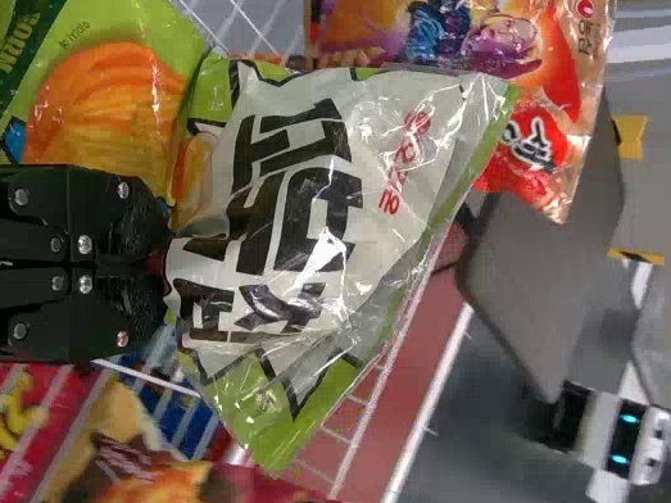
Work out how far the Gkobukchip bag at [298, 202] is from the camera's viewpoint.
Options: 0.163 metres | 0.111 metres
0.163 metres

Tell me the distance from the camera to the surface at [163, 149].
Options: 0.193 metres | 0.114 metres
0.193 metres

Note to self: check how much farther the surface at [661, 353] is from the camera than the surface at [416, 198].
Options: 2.834 metres | 0.839 metres | 1.542 metres | 5.209 metres
5.209 metres

How far does the camera sit from the surface at [468, 91]?
Options: 0.108 metres | 0.189 metres
0.189 metres

